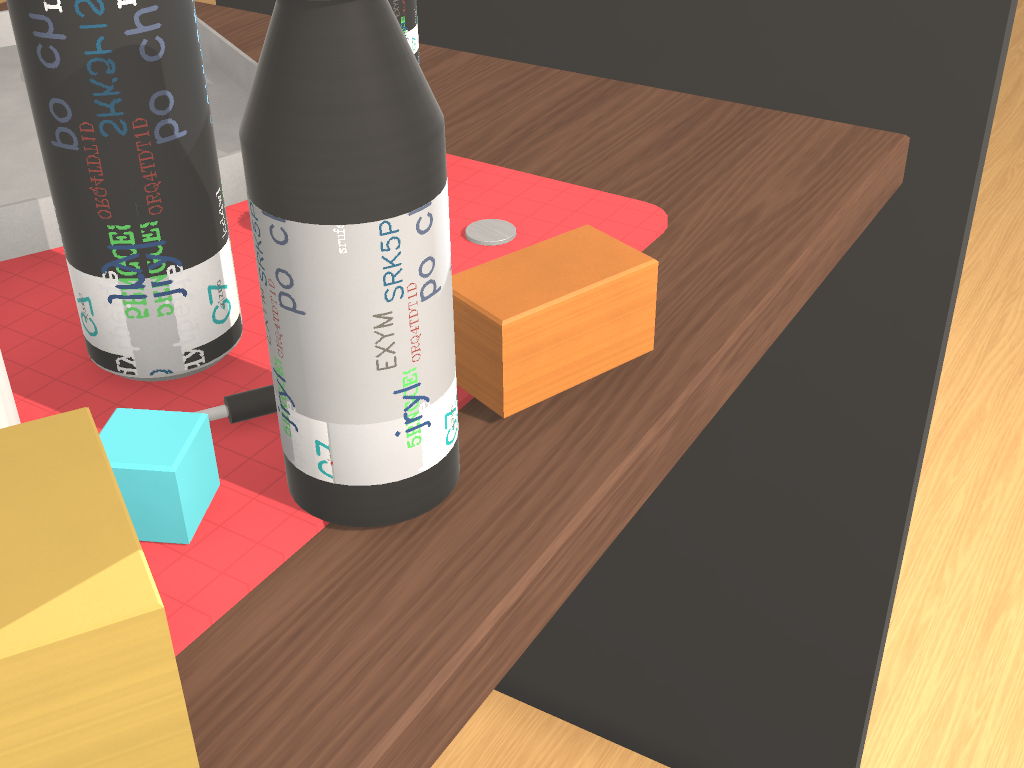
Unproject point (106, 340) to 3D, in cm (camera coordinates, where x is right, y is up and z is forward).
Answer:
(-13.3, 1.4, 41.5)

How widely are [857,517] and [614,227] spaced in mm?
461

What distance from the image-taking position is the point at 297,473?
360mm

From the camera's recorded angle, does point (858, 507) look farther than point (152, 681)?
Yes

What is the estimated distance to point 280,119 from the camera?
30.0cm

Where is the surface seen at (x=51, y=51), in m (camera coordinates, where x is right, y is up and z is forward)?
(-0.131, 0.095, 0.361)

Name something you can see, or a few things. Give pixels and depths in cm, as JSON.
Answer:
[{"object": "block", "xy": [551, 317], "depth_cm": 39.6}]

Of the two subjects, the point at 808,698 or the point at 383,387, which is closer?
the point at 383,387

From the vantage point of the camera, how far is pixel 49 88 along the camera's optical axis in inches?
14.49

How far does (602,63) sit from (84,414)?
594mm

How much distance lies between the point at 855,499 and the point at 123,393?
0.607 m

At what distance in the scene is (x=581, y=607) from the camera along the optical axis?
109.9 cm

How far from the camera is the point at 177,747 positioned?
0.267 m

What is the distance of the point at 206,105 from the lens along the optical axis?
0.395 meters

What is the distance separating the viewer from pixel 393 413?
341 mm

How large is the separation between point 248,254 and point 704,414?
192mm

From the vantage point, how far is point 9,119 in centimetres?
61.8

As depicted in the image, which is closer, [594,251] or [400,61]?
[400,61]
